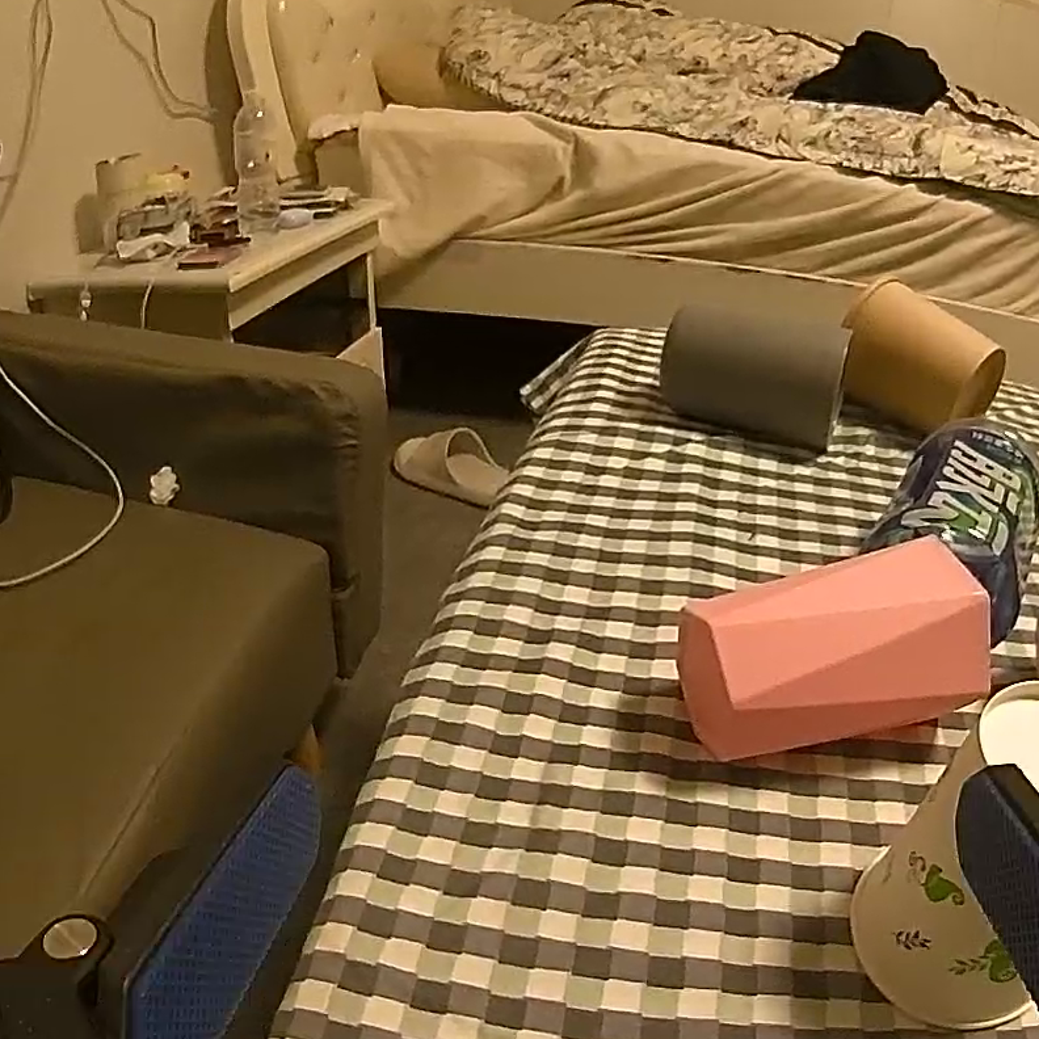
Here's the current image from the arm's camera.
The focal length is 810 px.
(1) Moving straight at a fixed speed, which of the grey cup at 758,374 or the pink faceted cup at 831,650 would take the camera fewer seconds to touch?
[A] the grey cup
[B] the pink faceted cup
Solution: B
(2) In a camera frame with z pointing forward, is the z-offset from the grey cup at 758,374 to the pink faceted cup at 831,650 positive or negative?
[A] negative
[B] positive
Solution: A
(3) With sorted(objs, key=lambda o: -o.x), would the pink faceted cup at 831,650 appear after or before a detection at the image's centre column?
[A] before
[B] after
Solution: A
